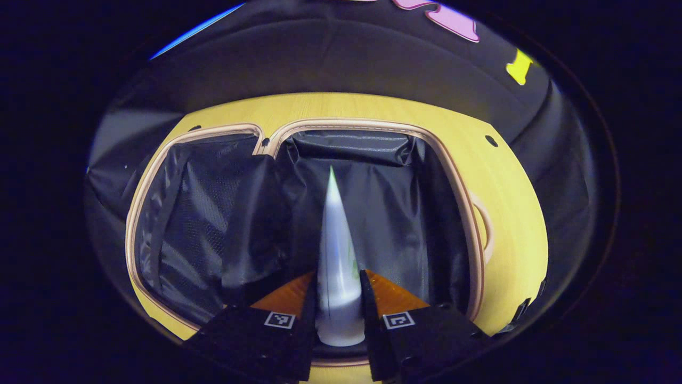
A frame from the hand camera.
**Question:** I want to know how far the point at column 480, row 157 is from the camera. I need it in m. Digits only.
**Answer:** 0.320

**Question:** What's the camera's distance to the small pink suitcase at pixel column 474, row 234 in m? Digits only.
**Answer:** 0.128

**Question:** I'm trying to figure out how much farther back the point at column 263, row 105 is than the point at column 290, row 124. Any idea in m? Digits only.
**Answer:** 0.138

